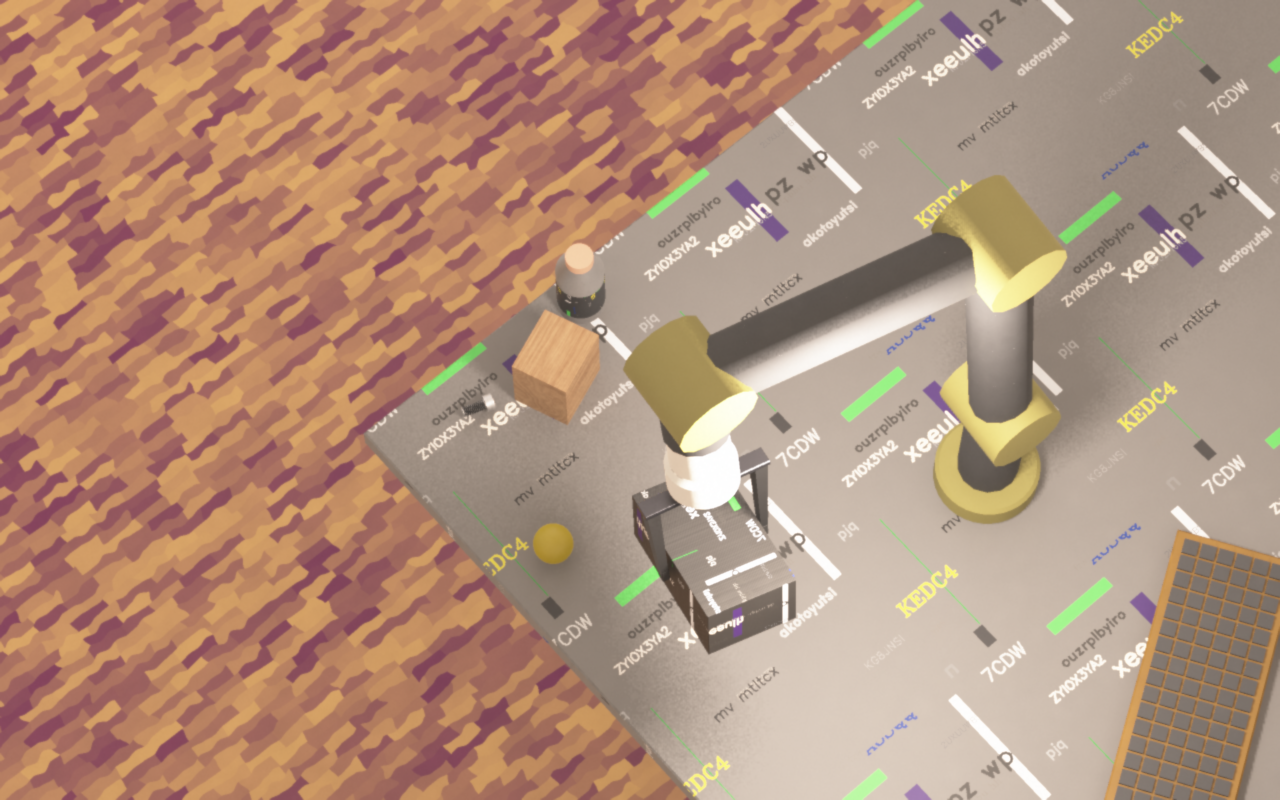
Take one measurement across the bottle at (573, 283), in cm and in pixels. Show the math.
Physical span ~ 5.1 cm
Endpoints: (556, 284), (604, 282)
Span in the image = sqrt((604 - 556)**2 + (284 - 282)**2) = 48 px
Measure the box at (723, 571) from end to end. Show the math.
Physical span ~ 14.5 cm
Endpoints: (683, 505), (761, 631)
Span in the image = sqrt((761 - 683)**2 + (631 - 505)**2) = 148 px
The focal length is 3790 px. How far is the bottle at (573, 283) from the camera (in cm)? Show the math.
Distance from the camera = focal length * physical span / span in the image = 3790 * 5.1 / 48 = 402.7 cm
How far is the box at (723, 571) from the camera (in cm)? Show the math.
Distance from the camera = focal length * physical span / span in the image = 3790 * 14.5 / 148 = 371.3 cm
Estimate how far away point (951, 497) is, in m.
4.007
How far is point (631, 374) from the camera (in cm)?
347.0
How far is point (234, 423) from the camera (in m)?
5.101
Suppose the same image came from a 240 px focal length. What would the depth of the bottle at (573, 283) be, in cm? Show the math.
Distance from the camera = focal length * physical span / span in the image = 240 * 5.1 / 48 = 25.5 cm
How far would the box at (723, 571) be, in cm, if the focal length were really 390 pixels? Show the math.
Distance from the camera = focal length * physical span / span in the image = 390 * 14.5 / 148 = 38.2 cm
